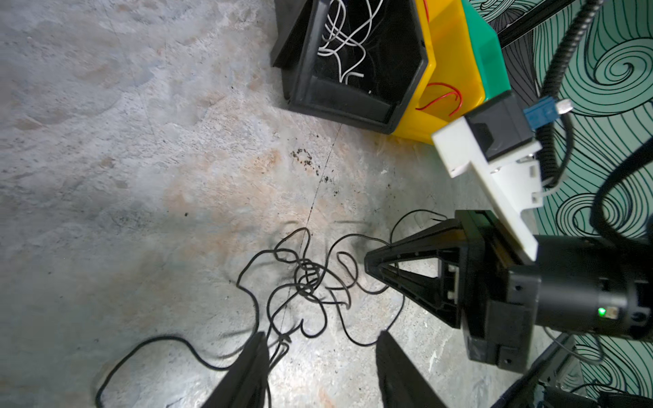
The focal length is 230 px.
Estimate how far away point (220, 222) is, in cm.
15.9
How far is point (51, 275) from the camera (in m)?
0.112
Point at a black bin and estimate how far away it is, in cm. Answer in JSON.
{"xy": [368, 104], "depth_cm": 20.9}
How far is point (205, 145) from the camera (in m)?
0.163
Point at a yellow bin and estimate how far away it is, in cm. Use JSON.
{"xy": [452, 68], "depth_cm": 29.4}
